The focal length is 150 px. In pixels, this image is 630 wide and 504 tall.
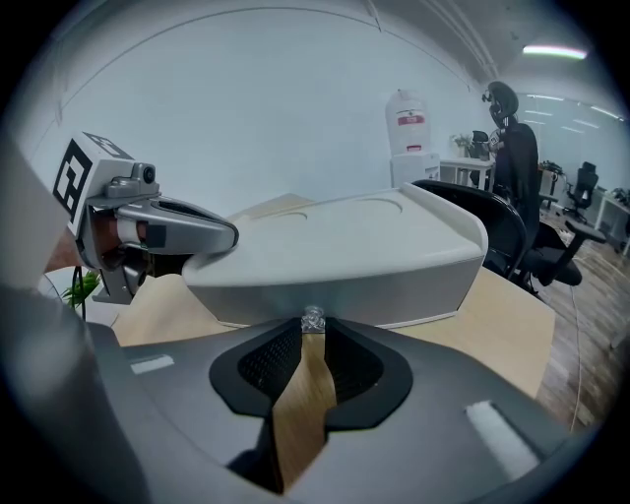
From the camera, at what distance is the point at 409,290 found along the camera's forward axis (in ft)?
0.28

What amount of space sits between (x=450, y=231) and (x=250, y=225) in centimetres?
21.4

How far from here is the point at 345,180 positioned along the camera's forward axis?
0.95 m

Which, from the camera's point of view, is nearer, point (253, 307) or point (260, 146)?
point (253, 307)

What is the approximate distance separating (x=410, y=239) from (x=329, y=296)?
0.07 meters

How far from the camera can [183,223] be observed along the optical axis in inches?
3.59

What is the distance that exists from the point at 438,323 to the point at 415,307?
1.52 inches

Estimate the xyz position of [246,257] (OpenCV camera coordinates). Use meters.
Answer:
(-0.060, 0.008, 0.120)

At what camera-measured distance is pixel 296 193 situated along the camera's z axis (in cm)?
86.1

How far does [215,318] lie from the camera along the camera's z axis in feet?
0.54

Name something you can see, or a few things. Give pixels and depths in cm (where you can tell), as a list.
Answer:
- small clear knob (313,320)
- drawer (335,290): 9.7 cm

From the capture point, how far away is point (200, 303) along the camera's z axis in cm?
19.3

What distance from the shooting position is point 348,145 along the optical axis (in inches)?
33.75

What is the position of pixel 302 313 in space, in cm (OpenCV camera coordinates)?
(-1.1, 5.4, 11.6)

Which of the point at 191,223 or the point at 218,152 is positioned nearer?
the point at 191,223

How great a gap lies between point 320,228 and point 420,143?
1.25 meters

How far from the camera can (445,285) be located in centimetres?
8.0

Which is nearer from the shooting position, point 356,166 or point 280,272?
point 280,272
